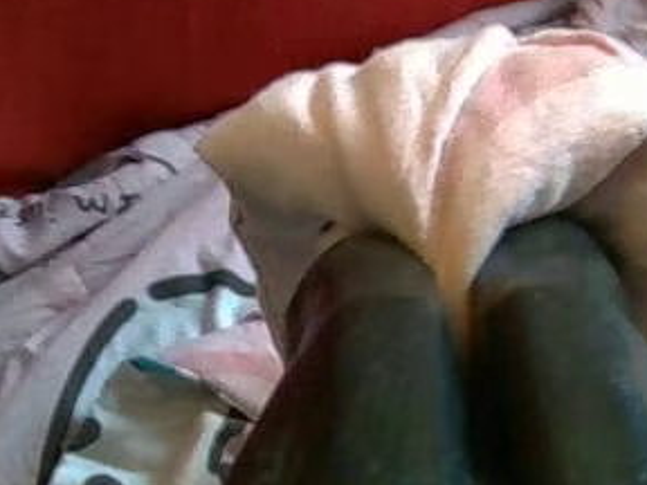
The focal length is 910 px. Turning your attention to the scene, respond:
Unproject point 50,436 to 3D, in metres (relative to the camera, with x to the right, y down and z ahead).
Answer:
(-0.126, 0.091, 0.432)

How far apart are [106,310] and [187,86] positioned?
0.516 feet

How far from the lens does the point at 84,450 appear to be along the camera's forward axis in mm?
424

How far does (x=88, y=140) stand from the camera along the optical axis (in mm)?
538

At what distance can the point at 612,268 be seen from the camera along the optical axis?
89mm

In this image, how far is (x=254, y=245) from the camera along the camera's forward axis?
117mm

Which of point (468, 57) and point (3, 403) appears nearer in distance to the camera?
point (468, 57)

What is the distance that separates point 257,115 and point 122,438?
13.68 inches

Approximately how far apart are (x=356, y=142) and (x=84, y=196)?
43.5 cm

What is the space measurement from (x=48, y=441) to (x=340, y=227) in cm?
37.4

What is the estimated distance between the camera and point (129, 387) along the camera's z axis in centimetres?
43.4

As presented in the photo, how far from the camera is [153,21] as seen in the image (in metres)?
0.488

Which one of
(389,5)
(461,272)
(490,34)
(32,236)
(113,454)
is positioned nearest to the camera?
(461,272)

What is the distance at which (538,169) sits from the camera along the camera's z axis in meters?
0.085

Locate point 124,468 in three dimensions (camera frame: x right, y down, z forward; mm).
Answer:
(-90, 103, 419)

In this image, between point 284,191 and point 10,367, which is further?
point 10,367

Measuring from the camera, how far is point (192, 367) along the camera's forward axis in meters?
0.430

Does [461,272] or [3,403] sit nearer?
[461,272]

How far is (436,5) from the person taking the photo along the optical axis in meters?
0.637

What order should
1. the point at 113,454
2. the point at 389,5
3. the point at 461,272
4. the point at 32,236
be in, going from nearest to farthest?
the point at 461,272, the point at 113,454, the point at 32,236, the point at 389,5

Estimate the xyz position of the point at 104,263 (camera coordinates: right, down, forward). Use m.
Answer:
(-0.114, 0.011, 0.484)

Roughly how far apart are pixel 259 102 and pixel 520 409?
0.054 metres
